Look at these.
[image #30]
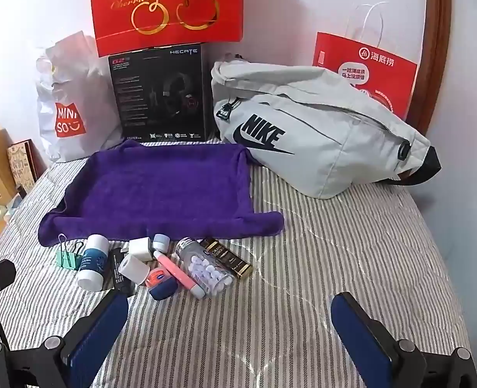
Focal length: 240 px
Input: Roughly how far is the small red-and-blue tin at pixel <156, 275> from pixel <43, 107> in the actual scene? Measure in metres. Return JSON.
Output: {"estimate_m": 0.511}
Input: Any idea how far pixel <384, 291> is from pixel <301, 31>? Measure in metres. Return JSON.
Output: {"estimate_m": 0.540}
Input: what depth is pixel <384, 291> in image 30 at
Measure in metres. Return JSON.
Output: {"estimate_m": 0.270}
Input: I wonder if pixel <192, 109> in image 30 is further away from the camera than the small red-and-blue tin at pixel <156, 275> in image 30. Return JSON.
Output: {"estimate": true}
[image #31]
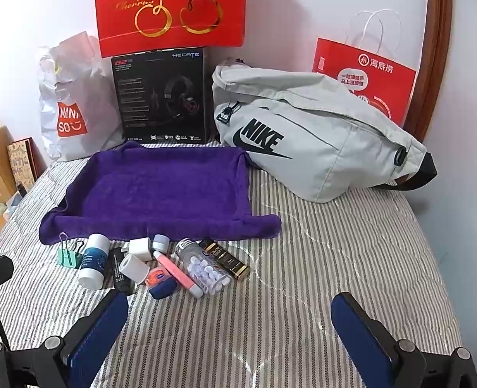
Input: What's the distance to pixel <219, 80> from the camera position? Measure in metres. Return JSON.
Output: {"estimate_m": 0.427}
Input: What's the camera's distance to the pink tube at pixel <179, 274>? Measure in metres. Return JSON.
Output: {"estimate_m": 0.277}
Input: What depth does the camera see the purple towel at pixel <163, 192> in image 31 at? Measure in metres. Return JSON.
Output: {"estimate_m": 0.414}
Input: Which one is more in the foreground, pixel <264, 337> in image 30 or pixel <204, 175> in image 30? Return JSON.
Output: {"estimate": "pixel <264, 337> in image 30"}
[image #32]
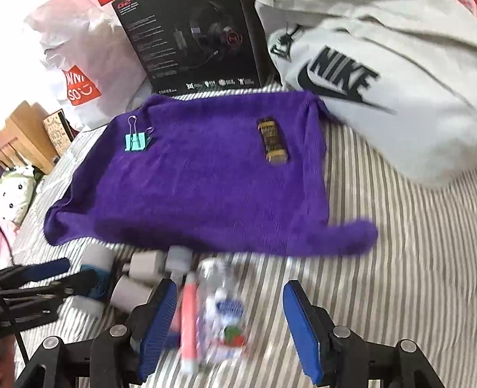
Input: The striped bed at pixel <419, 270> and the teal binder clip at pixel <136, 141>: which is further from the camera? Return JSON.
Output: {"estimate": "teal binder clip"}
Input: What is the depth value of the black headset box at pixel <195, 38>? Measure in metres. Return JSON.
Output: {"estimate_m": 0.319}
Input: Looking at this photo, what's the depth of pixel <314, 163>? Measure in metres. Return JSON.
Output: {"estimate_m": 0.209}
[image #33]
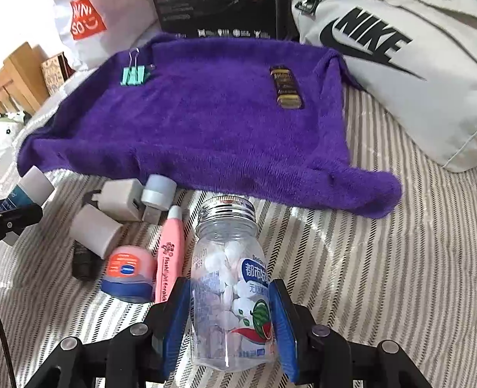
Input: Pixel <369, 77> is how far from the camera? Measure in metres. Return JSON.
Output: {"estimate_m": 0.207}
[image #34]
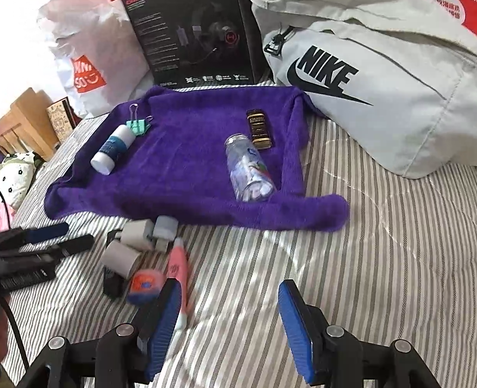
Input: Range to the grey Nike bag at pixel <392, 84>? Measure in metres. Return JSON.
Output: {"estimate_m": 0.175}
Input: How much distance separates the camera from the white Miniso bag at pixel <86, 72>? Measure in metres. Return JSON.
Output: {"estimate_m": 0.345}
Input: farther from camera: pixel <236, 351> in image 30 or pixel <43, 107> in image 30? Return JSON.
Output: {"estimate": "pixel <43, 107> in image 30"}
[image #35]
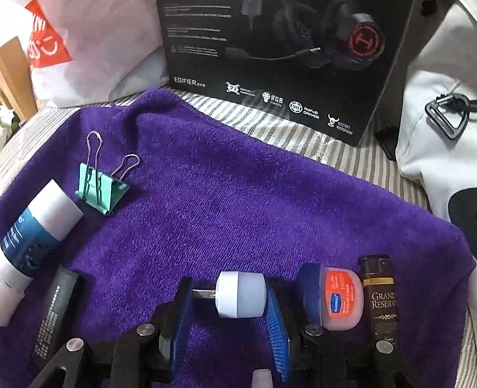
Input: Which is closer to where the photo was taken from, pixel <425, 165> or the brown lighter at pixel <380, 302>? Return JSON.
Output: {"estimate": "brown lighter at pixel <380, 302>"}
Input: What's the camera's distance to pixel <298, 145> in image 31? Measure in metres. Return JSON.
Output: {"estimate_m": 0.376}
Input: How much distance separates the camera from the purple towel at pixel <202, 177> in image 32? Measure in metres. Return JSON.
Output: {"estimate_m": 0.270}
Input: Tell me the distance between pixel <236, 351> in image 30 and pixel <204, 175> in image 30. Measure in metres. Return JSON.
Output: {"estimate_m": 0.311}
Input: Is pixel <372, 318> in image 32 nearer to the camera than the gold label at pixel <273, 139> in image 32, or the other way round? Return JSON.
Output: {"estimate": "pixel <372, 318> in image 32"}
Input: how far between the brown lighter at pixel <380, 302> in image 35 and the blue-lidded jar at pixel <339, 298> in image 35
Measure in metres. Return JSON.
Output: {"estimate_m": 0.033}
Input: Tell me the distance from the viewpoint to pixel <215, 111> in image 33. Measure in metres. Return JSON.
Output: {"estimate_m": 0.226}
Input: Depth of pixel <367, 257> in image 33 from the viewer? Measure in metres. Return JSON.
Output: {"estimate_m": 0.141}
